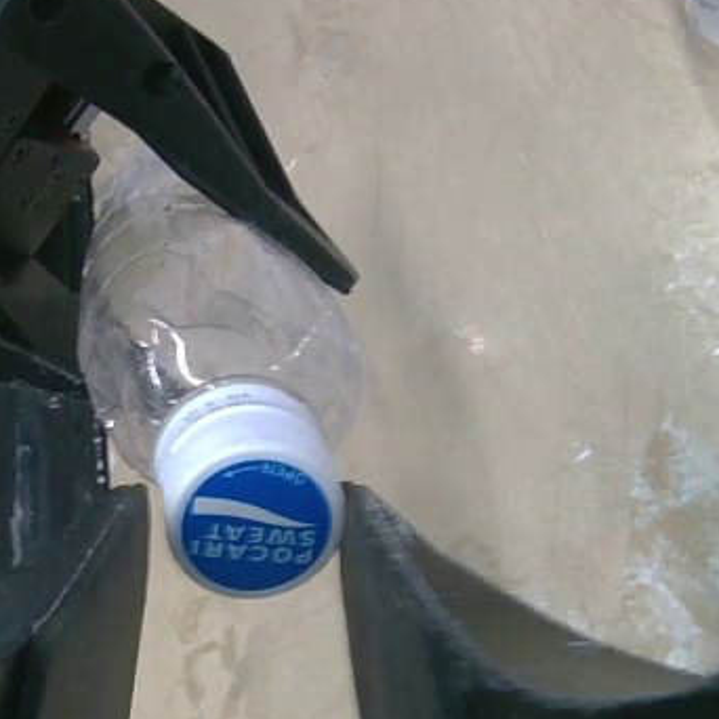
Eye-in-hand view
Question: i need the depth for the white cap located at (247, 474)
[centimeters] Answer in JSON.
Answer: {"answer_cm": 12.6}

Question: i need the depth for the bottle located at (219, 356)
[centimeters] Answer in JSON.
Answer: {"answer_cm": 15.9}

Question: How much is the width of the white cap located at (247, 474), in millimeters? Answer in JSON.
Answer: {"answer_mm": 28}

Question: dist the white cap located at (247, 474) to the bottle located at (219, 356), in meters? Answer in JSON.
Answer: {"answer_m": 0.039}

